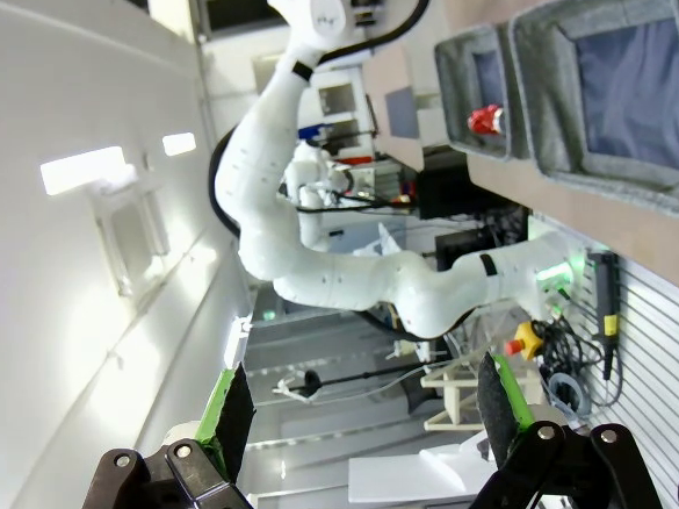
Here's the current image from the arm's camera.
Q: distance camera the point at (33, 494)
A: Roughly 1239 millimetres from the viewpoint.
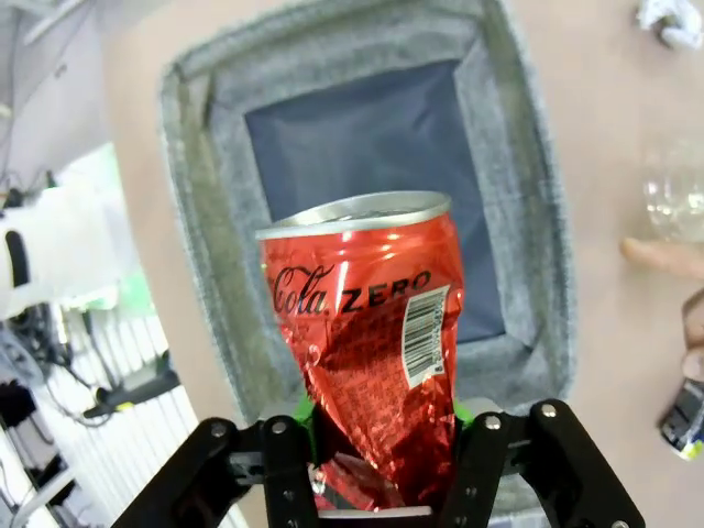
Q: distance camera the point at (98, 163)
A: Roughly 463 millimetres from the viewpoint.
